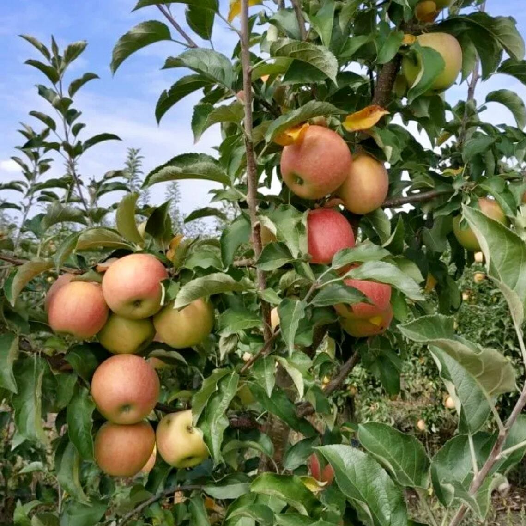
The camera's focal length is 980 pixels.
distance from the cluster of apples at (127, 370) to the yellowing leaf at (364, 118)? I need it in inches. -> 15.4 inches
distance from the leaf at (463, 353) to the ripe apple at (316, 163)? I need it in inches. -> 13.7 inches
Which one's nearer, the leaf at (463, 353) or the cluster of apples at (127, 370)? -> The leaf
